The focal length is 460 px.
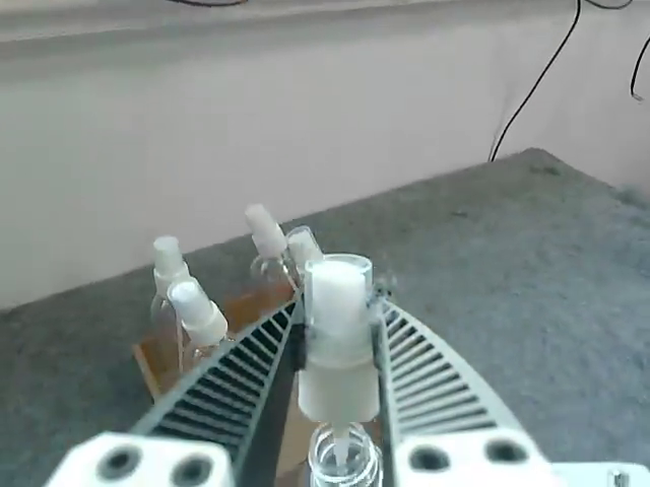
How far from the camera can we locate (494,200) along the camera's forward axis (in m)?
0.621

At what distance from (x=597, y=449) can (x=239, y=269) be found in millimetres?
349

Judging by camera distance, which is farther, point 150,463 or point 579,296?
point 579,296

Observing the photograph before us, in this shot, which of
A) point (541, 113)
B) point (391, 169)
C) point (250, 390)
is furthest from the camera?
point (541, 113)

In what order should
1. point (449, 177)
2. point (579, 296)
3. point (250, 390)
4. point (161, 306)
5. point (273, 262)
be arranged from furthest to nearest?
1. point (449, 177)
2. point (579, 296)
3. point (273, 262)
4. point (161, 306)
5. point (250, 390)

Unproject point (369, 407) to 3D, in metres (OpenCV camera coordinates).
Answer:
(0.012, 0.043, 0.121)

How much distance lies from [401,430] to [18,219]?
43.2 centimetres

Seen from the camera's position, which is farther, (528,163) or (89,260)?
(528,163)

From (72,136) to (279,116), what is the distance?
7.87 inches

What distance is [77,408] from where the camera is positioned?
349 millimetres

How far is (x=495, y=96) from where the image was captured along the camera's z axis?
0.669m

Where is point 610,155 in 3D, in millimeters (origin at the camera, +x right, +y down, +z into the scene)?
(576, -175, 928)

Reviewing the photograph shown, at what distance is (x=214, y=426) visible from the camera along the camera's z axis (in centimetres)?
8.6

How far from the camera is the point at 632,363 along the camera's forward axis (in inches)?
15.54

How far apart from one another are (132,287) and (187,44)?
239 mm

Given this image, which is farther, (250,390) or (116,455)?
(250,390)

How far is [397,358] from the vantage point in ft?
0.331

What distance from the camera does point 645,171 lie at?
3.452 feet

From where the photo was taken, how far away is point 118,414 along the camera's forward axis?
0.346 m

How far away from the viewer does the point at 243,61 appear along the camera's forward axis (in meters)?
0.447

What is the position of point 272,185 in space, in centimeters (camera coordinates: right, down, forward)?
(-6.1, -6.6, 52.9)

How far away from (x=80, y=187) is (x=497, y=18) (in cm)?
54.5

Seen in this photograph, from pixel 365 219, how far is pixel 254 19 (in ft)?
0.847
